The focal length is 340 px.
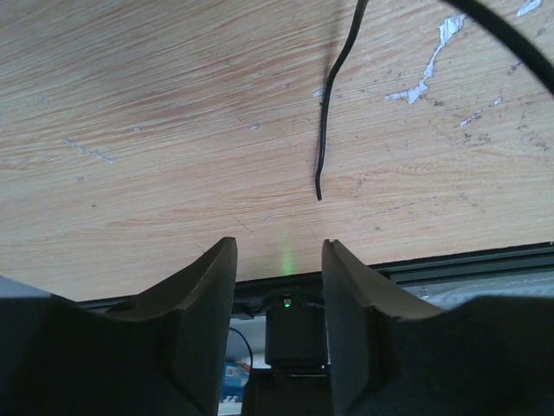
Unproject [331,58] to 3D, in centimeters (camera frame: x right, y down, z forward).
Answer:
(2.1, -5.8, 12.9)

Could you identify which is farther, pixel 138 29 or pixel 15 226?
pixel 15 226

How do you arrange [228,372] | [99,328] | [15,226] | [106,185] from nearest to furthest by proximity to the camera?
[99,328] → [106,185] → [15,226] → [228,372]

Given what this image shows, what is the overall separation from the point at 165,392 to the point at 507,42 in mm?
156

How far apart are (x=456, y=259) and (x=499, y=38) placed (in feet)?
0.678

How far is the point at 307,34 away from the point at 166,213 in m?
0.153

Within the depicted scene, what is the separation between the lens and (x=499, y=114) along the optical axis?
0.499ft

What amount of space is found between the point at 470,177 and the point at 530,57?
0.248 feet

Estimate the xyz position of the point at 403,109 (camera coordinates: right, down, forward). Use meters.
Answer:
(0.056, -0.044, 0.151)

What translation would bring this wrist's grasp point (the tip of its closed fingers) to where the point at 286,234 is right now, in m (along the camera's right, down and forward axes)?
(0.013, 0.001, 0.104)

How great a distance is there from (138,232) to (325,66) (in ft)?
0.613

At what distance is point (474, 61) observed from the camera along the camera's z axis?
0.130 m

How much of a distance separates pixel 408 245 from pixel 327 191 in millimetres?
103

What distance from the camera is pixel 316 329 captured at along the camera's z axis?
352mm

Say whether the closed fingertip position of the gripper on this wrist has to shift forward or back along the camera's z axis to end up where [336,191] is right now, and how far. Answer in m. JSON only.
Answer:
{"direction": "forward", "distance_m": 0.055}

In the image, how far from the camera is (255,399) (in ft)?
1.011

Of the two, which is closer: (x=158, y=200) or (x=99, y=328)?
(x=99, y=328)

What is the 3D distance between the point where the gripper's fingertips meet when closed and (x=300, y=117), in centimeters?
6.2

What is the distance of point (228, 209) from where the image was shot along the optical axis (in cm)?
22.4

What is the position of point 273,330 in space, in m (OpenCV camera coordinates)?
(-0.004, 0.127, 0.355)

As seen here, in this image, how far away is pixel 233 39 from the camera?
12.4cm

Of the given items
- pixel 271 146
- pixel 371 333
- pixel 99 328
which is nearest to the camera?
pixel 99 328

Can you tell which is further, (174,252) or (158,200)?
(174,252)

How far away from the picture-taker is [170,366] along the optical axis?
0.211ft

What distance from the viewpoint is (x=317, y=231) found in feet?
0.817

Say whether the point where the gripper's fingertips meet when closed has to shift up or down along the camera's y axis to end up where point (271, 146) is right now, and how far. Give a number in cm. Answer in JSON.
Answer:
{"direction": "up", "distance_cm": 5.0}

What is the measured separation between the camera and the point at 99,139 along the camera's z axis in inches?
6.64
